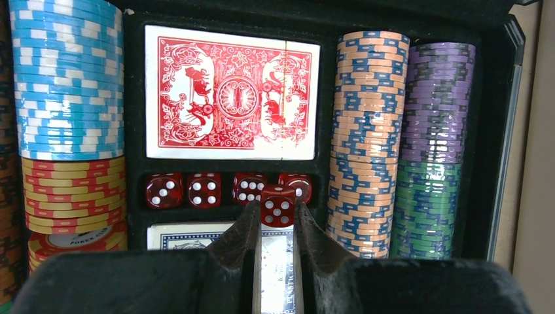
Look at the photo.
Question: How wide is the red die at (164, 184), for grasping purposes? A rough figure will do. Tell me briefly.
Answer: The span of the red die at (164, 184) from edge to edge is 2 cm.

Question: What's the depth of the red die at (164, 184) in this frame? A rough figure will do. Tell me briefly.
Answer: In this image, the depth of the red die at (164, 184) is roughly 15 cm.

